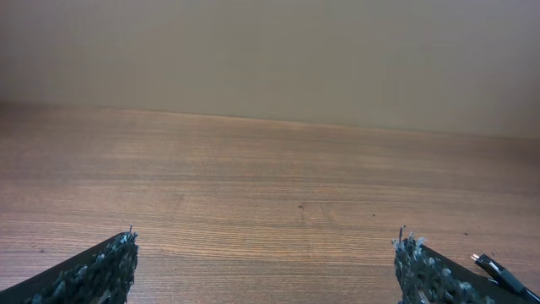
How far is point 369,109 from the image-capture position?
2.074 feet

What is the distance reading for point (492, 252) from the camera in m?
0.34

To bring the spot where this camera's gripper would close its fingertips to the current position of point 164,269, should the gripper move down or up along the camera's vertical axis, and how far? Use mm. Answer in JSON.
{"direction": "down", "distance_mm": 84}

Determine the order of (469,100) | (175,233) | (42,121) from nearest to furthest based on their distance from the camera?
(175,233)
(42,121)
(469,100)

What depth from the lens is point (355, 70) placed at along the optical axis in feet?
1.92

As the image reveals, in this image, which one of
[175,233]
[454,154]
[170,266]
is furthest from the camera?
[454,154]

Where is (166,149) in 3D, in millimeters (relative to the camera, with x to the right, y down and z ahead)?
(-180, -5, 474)

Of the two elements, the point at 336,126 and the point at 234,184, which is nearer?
the point at 234,184

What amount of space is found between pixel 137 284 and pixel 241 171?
21.8cm

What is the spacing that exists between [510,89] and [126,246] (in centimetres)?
81.7

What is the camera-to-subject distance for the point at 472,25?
546 millimetres

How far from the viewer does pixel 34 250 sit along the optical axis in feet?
0.92

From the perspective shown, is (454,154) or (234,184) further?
(454,154)

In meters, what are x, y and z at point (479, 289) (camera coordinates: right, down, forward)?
(0.047, 0.031, 0.061)

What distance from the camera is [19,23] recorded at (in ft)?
1.68

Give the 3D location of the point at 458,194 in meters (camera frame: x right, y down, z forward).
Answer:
(0.307, 0.068, 0.443)

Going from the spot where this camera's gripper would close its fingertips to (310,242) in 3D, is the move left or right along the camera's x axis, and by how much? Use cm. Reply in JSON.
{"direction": "right", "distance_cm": 4.9}

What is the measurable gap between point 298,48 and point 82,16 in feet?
1.37

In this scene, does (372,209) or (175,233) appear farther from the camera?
(372,209)

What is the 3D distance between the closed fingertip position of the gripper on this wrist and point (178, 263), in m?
0.22

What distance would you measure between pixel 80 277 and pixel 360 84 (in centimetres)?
61.5

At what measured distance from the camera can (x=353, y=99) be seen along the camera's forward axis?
617 millimetres

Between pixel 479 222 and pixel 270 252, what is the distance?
31.2cm

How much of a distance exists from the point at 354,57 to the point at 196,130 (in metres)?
0.36

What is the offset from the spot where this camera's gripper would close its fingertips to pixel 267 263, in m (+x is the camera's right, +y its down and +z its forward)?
(-0.003, 0.086, 0.199)

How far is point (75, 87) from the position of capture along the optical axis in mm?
578

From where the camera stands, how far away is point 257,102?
2.013ft
